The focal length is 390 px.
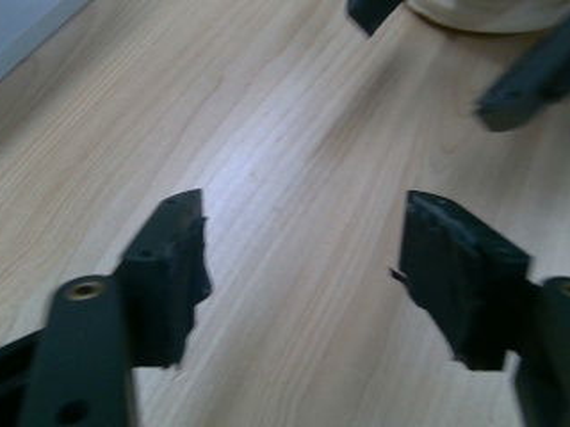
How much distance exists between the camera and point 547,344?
6.5 cm

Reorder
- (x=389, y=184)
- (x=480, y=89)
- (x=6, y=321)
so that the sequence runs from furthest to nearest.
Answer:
(x=480, y=89), (x=389, y=184), (x=6, y=321)

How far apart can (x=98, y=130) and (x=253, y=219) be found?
94mm

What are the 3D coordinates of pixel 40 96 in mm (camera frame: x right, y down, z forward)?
(-131, -62, 197)

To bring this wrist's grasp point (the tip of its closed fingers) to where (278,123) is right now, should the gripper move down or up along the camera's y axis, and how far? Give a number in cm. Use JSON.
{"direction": "up", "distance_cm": 5.6}

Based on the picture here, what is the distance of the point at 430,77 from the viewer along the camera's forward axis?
24.0cm

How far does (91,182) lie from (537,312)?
0.18 metres

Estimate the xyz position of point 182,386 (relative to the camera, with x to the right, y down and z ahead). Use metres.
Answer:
(-0.041, 0.070, 0.153)

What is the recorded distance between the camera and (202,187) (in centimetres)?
18.9

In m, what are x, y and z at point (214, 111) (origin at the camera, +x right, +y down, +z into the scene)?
(-0.039, -0.056, 0.208)

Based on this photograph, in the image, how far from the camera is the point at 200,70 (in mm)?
218

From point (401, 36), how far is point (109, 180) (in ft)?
0.66

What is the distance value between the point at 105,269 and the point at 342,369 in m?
0.11

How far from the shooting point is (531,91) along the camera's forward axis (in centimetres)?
12.7

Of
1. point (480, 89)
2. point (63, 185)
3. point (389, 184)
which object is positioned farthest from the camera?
point (480, 89)

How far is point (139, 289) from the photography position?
7.2 centimetres

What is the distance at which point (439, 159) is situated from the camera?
216 millimetres

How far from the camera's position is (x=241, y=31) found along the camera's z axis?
0.772 feet

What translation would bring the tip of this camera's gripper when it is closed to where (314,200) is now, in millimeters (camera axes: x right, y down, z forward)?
(10, -13, 82)

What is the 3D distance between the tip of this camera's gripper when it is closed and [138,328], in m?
0.05

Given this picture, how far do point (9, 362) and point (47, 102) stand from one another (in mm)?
177

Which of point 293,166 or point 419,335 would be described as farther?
point 293,166

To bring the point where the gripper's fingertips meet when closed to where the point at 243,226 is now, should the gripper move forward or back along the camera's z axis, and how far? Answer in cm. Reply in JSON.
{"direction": "forward", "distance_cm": 7.1}

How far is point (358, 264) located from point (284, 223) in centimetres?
4.0

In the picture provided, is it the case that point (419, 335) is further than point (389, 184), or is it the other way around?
point (389, 184)

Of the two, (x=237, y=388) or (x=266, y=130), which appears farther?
(x=266, y=130)

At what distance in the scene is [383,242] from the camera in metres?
0.19
